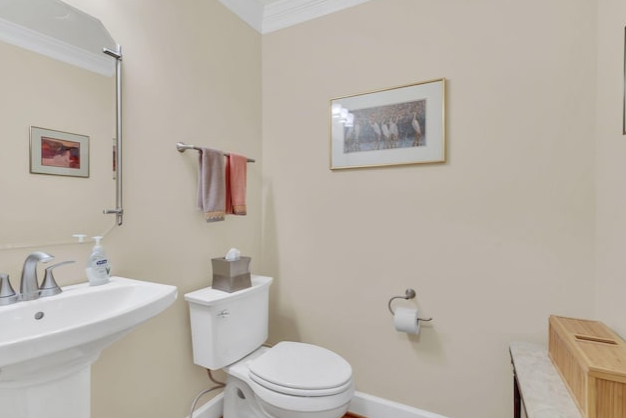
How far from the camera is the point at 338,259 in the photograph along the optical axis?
185cm

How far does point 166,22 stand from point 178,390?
180cm

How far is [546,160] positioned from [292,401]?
4.99 feet

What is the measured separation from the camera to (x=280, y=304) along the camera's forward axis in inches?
80.9

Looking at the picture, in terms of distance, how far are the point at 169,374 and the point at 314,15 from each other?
217cm

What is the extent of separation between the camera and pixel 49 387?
86cm

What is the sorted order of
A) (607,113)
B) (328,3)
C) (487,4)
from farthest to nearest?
(328,3)
(487,4)
(607,113)

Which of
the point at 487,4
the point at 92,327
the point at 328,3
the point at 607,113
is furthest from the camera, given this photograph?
the point at 328,3

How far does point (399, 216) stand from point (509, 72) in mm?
852

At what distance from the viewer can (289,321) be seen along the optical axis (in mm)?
2018

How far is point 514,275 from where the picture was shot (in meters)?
1.45

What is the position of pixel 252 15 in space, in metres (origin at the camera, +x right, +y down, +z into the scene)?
(-0.39, -1.24, 1.98)

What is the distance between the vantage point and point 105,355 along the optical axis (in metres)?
1.21

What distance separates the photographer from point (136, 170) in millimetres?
1355

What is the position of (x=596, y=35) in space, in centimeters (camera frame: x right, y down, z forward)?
(121, -74, 132)

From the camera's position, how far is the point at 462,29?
5.08 ft

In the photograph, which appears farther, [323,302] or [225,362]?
[323,302]

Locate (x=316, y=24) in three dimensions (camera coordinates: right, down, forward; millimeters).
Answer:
(24, -1150, 1922)

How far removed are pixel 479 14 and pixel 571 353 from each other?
4.95 feet

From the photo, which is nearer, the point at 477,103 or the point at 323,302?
the point at 477,103

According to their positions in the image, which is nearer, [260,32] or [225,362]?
[225,362]

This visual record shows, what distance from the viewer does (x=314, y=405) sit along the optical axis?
47.5 inches

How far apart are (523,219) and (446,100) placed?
0.69 metres
